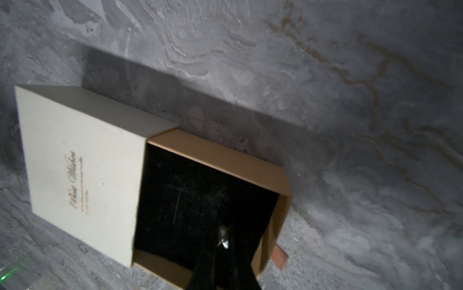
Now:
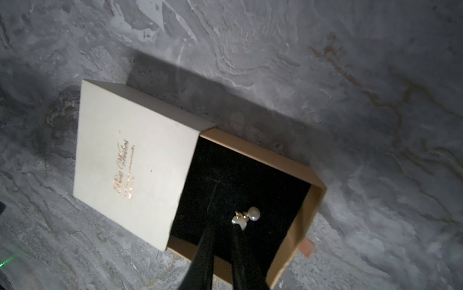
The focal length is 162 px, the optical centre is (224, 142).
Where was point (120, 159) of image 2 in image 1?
[70, 172]
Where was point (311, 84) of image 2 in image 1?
[271, 66]
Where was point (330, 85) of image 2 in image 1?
[293, 65]
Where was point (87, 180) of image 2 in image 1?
[43, 195]
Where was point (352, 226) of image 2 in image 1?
[332, 223]
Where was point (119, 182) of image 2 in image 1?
[73, 197]
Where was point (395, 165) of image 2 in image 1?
[375, 151]
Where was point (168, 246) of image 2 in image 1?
[134, 261]
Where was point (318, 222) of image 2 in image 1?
[295, 221]
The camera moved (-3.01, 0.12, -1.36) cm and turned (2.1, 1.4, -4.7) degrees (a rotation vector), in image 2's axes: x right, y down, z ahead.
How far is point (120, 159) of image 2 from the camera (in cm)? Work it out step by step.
In image 1: (70, 172)
Lens distortion: small
Corrected for the turn = (70, 172) rotated by (-2.1, -1.4, 4.7) degrees = (59, 166)
Shift in x = 59 - 120 = -61 px
Pixels from centre = 59 - 224 = -165 px
Depth = (focal length * move right - pixels from centre * move ahead) / shift = (162 * (-3.01) - (-165) * (-1.36)) / (-61) = (-487.62 - 224.4) / (-61) = -712.02 / (-61) = 11.7 cm
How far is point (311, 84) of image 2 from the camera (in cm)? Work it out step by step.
In image 1: (271, 66)
Lens distortion: small, but non-square pixels can throw off triangulation
Estimated depth: about 10.6 cm
